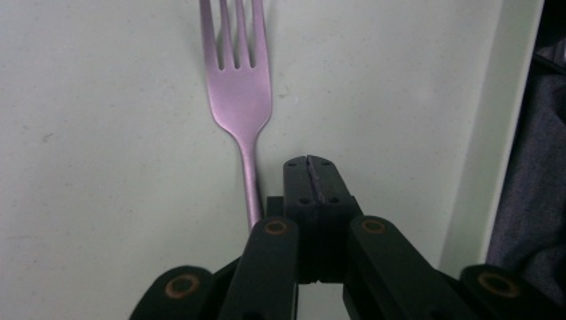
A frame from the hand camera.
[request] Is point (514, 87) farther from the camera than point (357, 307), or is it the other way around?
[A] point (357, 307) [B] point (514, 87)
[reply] B
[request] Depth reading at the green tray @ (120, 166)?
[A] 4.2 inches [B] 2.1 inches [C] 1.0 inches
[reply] A
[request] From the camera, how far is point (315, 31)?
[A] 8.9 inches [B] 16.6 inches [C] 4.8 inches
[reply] C
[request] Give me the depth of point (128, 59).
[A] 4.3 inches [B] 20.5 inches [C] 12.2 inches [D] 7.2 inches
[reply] A
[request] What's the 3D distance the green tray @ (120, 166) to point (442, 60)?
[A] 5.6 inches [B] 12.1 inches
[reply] A
